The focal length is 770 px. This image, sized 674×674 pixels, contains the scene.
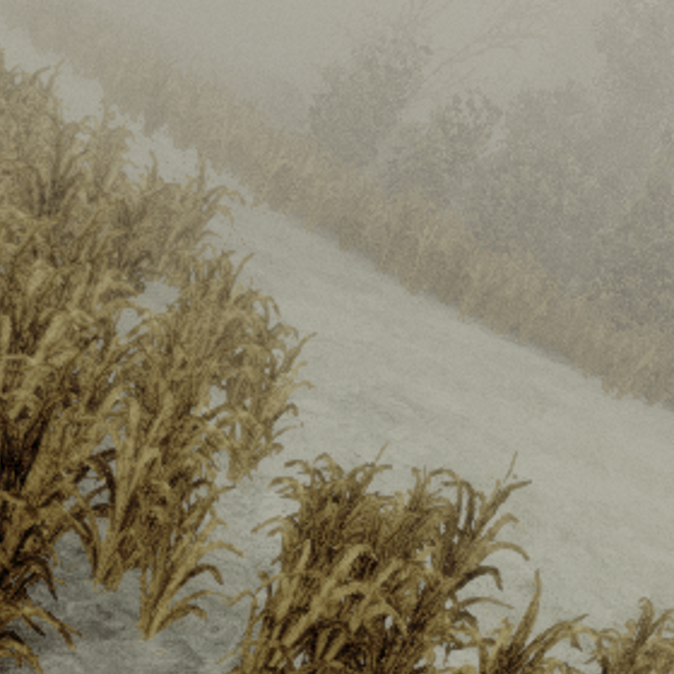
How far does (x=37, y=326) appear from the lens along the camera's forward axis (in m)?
5.46

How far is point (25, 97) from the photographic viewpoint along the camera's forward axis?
1279cm

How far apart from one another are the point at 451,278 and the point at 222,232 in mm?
5927

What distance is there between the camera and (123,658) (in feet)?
16.0

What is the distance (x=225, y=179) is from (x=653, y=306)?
12.5 metres

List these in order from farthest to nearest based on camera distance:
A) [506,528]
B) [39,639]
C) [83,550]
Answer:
[506,528] > [83,550] > [39,639]

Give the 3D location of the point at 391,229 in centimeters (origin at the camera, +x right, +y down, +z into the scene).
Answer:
(151, -254, 2014)

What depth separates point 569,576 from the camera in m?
8.44

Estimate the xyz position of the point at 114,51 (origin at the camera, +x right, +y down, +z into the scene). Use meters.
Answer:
(-7.23, -9.38, 30.50)

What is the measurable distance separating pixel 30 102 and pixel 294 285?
506 cm

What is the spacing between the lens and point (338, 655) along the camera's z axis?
170 inches

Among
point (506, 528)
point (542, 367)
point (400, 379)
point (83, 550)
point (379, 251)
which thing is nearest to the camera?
point (83, 550)

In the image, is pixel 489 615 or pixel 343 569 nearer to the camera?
pixel 343 569

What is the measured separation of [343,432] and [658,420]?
11.7m

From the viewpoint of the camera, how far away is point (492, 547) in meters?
5.71

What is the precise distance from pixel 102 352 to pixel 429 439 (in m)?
5.50

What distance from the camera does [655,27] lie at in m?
21.5

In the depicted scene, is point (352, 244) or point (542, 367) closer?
point (542, 367)

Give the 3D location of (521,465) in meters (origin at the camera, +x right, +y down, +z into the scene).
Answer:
(2.83, 1.97, 11.33)

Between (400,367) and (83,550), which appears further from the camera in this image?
(400,367)

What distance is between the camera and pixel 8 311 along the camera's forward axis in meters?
5.96
